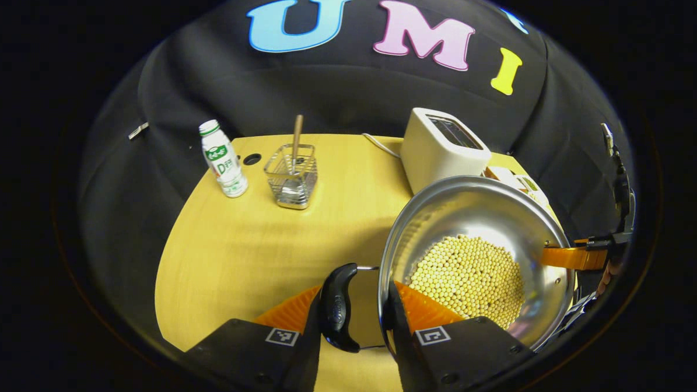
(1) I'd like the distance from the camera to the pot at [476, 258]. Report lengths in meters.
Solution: 0.187 m.
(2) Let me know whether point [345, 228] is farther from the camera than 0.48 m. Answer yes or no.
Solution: No.
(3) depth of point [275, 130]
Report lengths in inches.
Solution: 24.3 in.
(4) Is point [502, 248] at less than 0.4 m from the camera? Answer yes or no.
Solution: Yes.
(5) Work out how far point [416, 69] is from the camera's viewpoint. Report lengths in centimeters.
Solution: 45.9 cm.
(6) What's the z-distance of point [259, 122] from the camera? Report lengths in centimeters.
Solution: 57.8 cm.
